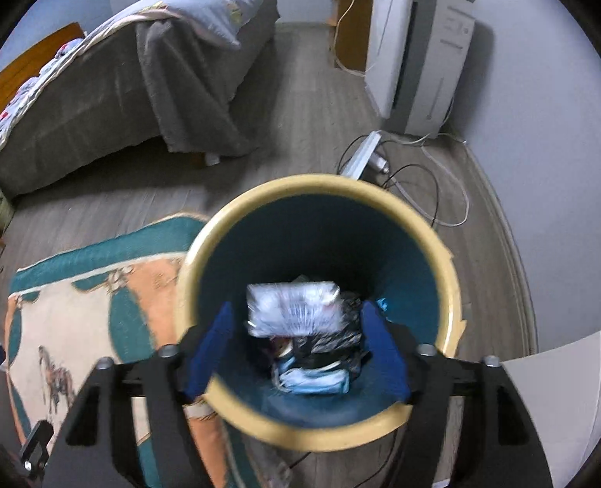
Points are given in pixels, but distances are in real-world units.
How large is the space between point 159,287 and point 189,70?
460 millimetres

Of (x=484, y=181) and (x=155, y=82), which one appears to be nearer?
(x=155, y=82)

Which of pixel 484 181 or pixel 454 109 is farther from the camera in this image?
pixel 454 109

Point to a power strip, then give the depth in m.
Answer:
(366,154), 0.562 m

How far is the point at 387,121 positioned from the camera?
2.266ft

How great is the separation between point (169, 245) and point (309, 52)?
161.5 centimetres

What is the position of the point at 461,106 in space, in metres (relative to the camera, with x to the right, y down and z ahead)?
(0.556, -0.472, 0.578)

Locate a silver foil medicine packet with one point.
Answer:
(295, 309)

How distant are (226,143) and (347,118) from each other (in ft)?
1.446

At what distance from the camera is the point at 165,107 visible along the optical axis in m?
0.392

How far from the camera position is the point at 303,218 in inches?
10.75

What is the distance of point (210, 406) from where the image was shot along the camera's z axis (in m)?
0.170

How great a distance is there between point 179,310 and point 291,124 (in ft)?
2.376

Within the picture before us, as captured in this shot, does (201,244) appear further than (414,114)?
No

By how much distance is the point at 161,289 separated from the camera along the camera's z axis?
0.213m

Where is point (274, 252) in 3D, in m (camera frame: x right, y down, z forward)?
(-0.033, 0.011, 0.307)

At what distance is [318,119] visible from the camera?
751 millimetres

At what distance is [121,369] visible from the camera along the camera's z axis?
60 mm

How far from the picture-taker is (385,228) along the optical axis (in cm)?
25.2
